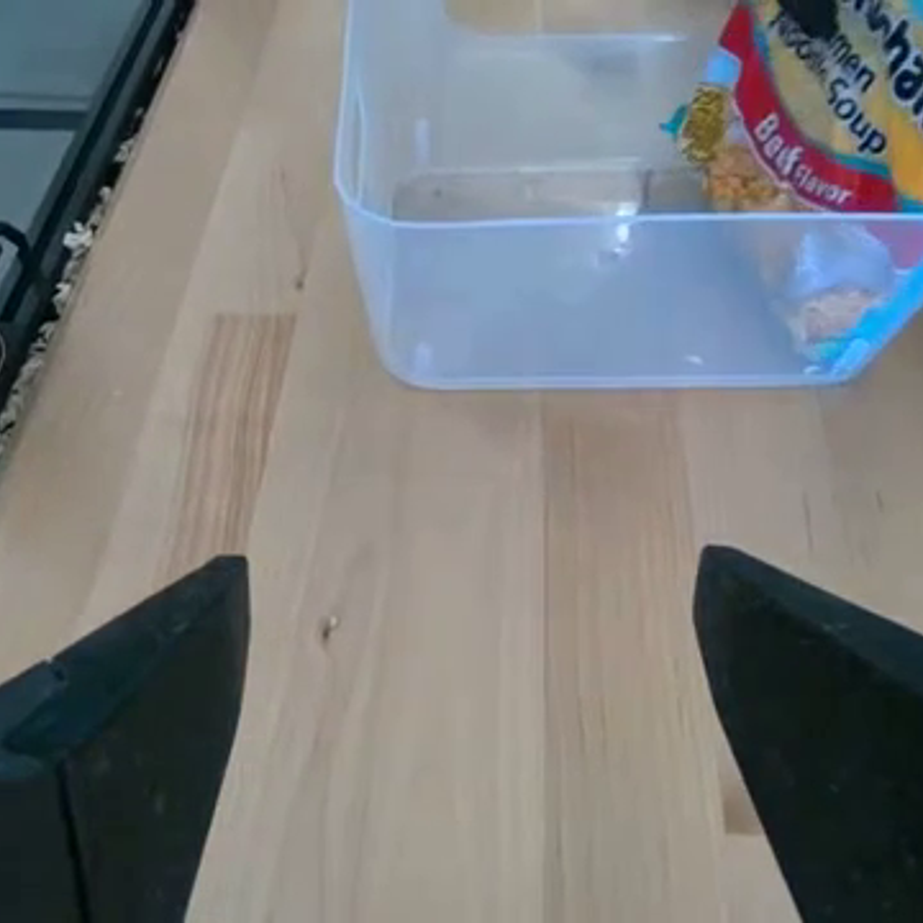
Prompt: how much do we translate the arm in the plane at right angles to the fingers to target the packet located at (878, 103)
[cm]
Response: 13.3 cm to the right, then 6.9 cm up

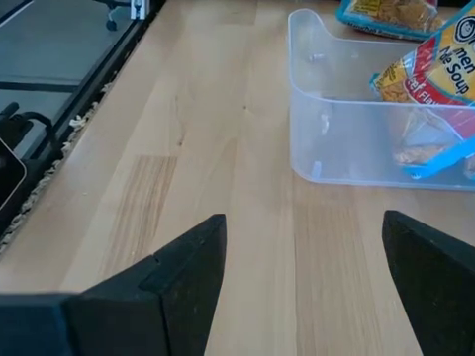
Prompt: how much do we translate the arm in the plane at right angles to the fingers to target the packet located at (466, 69)
[cm]
Response: 12.4 cm to the right, then 4.8 cm up

